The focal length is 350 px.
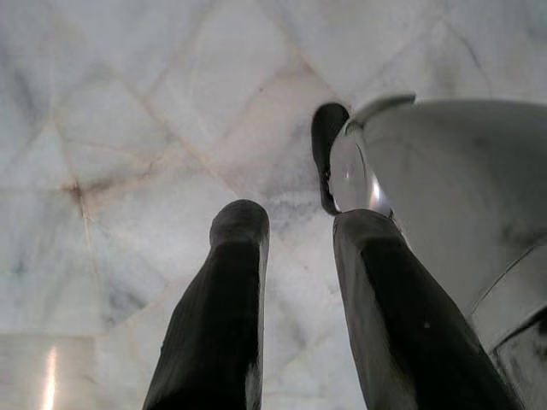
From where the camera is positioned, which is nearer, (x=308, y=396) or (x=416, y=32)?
(x=416, y=32)

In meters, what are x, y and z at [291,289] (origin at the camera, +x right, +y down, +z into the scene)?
(0.030, 0.158, 0.658)

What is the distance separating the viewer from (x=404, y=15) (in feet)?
1.78

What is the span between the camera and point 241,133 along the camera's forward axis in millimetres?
589

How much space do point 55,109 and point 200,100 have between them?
254 mm

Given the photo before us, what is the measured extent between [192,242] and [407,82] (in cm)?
46.0

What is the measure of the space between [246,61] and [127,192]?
1.019 ft

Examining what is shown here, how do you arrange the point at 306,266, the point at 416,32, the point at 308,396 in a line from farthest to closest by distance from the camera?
the point at 308,396
the point at 306,266
the point at 416,32

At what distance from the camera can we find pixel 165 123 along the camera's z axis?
595mm

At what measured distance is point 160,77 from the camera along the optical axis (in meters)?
0.58

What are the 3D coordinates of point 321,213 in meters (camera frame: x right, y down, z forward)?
(0.083, 0.016, 0.618)

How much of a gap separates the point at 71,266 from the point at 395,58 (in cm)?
69.8

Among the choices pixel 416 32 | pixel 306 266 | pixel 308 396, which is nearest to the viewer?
pixel 416 32

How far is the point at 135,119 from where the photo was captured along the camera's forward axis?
597mm

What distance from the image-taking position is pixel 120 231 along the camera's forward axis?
0.65m

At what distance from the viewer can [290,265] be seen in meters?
0.64

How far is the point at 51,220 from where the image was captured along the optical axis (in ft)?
2.15

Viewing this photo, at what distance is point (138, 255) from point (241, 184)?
245mm

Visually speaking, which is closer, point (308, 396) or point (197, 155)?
point (197, 155)

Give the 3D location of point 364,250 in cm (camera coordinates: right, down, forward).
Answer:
(1.8, 0.9, 7.2)

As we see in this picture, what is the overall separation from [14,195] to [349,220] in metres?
0.75

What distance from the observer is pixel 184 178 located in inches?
24.04
